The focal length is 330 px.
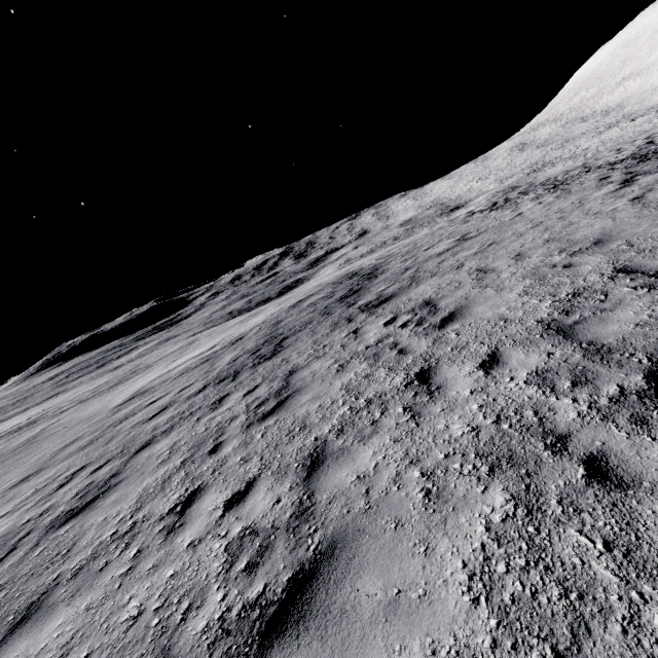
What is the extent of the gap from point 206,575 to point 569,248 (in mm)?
9779

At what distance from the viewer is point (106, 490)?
6.70 meters

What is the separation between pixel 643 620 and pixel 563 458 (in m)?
1.27

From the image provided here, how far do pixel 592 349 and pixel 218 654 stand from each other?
5.16 m

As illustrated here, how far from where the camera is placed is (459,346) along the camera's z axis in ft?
19.1

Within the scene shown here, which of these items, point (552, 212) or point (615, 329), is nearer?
point (615, 329)

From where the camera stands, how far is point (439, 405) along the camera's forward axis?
4.51 meters

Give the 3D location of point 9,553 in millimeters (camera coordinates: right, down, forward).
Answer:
(-5814, 4092, 5992)

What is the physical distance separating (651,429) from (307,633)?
337 cm

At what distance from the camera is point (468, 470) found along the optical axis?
3.32 metres

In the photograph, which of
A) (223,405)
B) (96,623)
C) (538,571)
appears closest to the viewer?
(538,571)

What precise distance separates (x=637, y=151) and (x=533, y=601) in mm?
26678

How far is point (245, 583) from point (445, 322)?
19.0 feet

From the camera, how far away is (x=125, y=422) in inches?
440

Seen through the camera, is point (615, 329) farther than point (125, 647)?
Yes

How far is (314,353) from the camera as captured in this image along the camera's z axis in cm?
921

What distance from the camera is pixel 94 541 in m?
5.13

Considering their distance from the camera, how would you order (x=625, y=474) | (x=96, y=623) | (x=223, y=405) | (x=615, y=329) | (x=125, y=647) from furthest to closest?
(x=223, y=405) → (x=615, y=329) → (x=96, y=623) → (x=125, y=647) → (x=625, y=474)

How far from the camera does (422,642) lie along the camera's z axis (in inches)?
87.2

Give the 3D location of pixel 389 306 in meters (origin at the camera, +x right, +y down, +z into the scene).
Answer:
(1.88, -0.69, 10.30)

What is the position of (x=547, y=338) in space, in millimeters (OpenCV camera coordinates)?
(3242, 145, 4883)

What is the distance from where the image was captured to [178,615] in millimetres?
3213

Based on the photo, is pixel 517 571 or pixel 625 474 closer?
pixel 517 571
